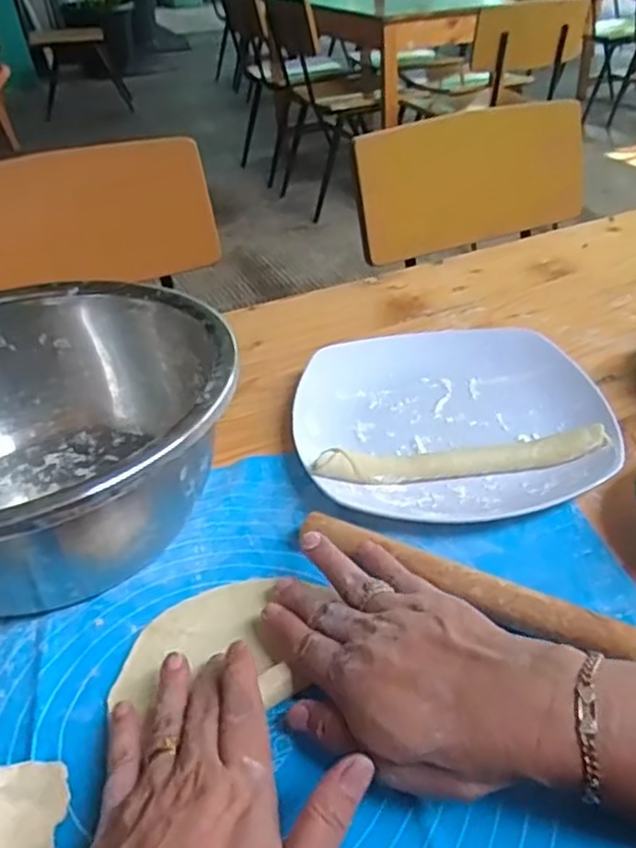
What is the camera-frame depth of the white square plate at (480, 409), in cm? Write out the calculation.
Edges: (294, 445), (616, 417)
Real size across the line of sight ≈ 25.3 cm
Apparent size = √((616 - 294)² + (445 - 417)²) = 323 px
Focal length ≈ 700 px
Depth = focal length × real size / apparent size = 700 × 25.3 / 323 = 54.8 cm
